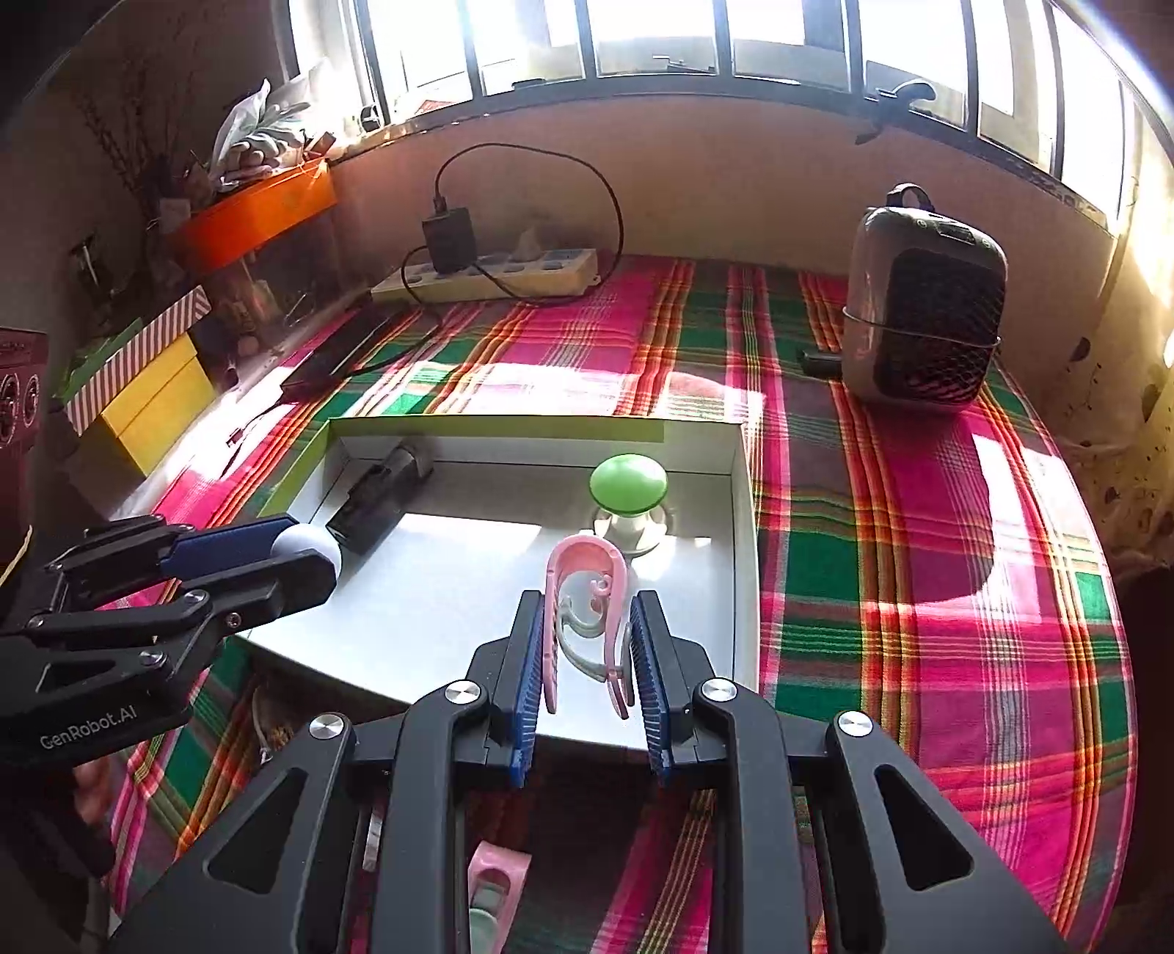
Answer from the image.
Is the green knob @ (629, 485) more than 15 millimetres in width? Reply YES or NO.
YES
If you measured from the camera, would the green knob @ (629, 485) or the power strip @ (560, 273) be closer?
It's the green knob.
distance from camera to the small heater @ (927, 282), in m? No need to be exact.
Around 0.18 metres.
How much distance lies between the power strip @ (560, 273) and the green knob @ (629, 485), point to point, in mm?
~289 millimetres
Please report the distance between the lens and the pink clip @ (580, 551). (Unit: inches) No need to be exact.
Close to 5 inches.
